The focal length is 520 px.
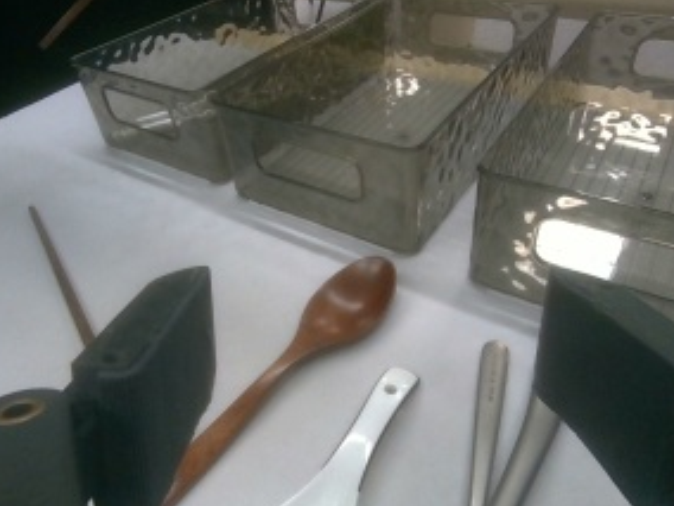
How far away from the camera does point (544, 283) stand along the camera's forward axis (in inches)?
10.80

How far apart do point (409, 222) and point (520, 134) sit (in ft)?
0.27

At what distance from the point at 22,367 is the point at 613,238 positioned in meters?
0.31

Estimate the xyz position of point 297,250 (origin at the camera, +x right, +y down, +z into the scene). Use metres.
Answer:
(-0.026, -0.001, 0.338)

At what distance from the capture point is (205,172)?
0.40 metres

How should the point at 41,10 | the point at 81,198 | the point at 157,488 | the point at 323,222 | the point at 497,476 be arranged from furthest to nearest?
the point at 41,10, the point at 81,198, the point at 323,222, the point at 497,476, the point at 157,488

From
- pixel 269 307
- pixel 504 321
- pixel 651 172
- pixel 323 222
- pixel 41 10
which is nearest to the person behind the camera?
pixel 504 321

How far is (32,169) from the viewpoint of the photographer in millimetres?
444

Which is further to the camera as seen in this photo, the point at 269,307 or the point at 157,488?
the point at 269,307

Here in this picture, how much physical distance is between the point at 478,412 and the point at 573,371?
0.16 meters

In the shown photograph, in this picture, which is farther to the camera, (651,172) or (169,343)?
(651,172)

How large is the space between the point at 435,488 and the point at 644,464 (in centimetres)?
15.9

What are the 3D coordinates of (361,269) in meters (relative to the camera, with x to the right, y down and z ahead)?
(0.014, 0.009, 0.286)

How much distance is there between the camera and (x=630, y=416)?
75 millimetres

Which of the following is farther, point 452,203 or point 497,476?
point 452,203

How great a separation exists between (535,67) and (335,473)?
1.137 feet

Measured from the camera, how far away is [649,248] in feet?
0.80

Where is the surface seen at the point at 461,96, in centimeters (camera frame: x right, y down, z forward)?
(11.5, -14.5, 48.3)

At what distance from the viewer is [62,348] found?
0.29m

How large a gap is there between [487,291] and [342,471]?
0.14 metres

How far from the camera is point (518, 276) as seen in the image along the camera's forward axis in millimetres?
280

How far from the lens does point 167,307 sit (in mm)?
80

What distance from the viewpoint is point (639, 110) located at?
1.403 feet
